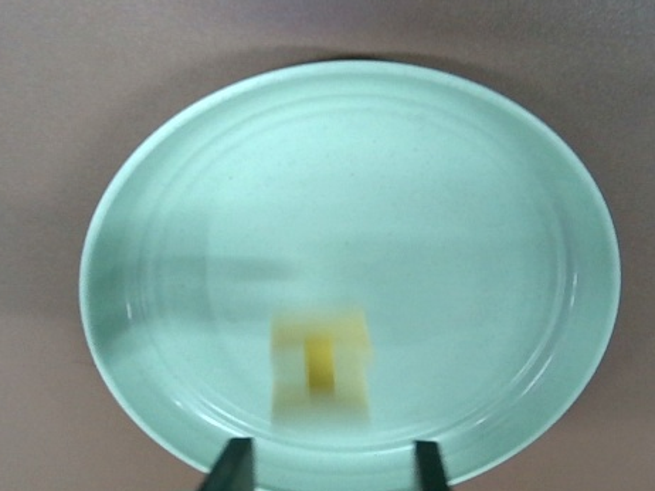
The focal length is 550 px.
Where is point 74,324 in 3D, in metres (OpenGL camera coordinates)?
(-0.106, -0.033, -0.236)

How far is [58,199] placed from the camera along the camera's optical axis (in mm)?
209

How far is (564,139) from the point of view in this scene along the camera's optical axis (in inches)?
7.74

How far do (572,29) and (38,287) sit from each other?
0.221m

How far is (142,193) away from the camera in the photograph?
0.637 ft

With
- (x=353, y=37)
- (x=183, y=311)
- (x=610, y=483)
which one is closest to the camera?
(x=353, y=37)

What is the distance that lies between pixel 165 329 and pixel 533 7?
0.591 feet

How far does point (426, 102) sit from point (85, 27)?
11.0 cm

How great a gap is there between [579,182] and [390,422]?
0.140m

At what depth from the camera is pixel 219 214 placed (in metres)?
0.209

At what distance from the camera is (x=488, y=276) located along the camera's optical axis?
21.9 centimetres

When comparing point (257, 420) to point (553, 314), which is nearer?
point (553, 314)

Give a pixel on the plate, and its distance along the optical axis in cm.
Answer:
(377, 214), 20.8 cm

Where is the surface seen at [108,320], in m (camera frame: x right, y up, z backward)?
(-0.082, -0.028, -0.211)

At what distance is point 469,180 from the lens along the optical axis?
199mm

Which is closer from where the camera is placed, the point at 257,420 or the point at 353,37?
the point at 353,37

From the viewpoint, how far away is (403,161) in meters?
0.197

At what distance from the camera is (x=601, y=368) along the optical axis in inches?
9.75

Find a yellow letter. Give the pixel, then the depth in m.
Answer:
(319, 366), 0.241 m
